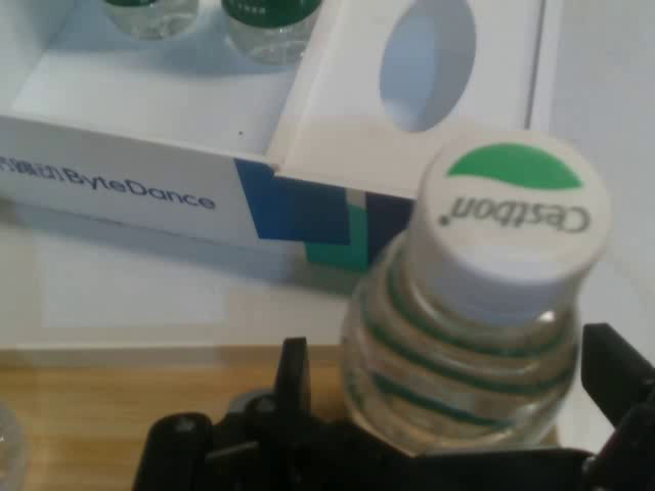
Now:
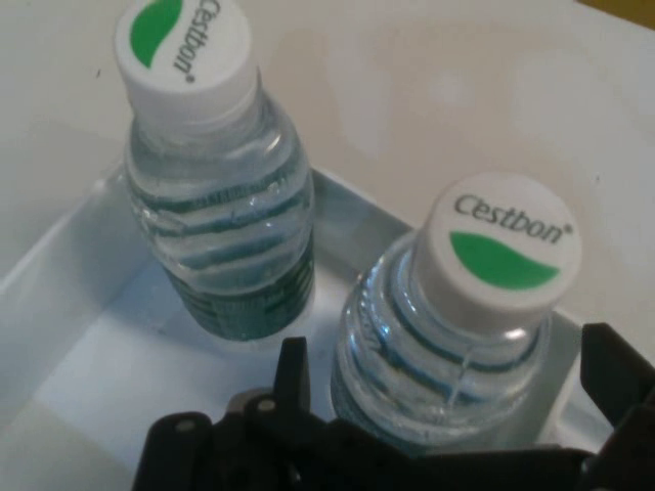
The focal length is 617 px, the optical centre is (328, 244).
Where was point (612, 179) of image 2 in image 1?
out of view
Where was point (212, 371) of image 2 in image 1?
[139, 59]
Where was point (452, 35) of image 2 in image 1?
out of view
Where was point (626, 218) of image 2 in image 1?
out of view
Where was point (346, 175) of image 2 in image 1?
out of view
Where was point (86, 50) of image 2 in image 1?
out of view
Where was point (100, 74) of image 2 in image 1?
out of view
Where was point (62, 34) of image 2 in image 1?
out of view
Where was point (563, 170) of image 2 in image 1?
out of view
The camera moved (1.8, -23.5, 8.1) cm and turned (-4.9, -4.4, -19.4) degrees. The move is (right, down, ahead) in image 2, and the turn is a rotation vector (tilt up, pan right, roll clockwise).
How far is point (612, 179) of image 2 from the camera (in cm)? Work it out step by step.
Match in image 1: out of view, so can't triangulate
Depth by eye ≈ 35.6 cm
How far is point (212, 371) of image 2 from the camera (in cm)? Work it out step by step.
Match in image 1: (139, 59)
Lens distortion: small
Corrected for the turn = (139, 59) rotated by (4.9, 4.4, 19.4) degrees = (265, -42)
Shift in y = -42 - 371 = -413 px
Pixels from centre = -42 - 244 = -286 px
Depth = (focal length × move down - pixels from centre × move ahead) / shift = (617 × (-23.5) - (-286) × 8.1) / (-413) = (-14499.5 - (-2316.6)) / (-413) = -12182.9 / (-413) = 29.5 cm
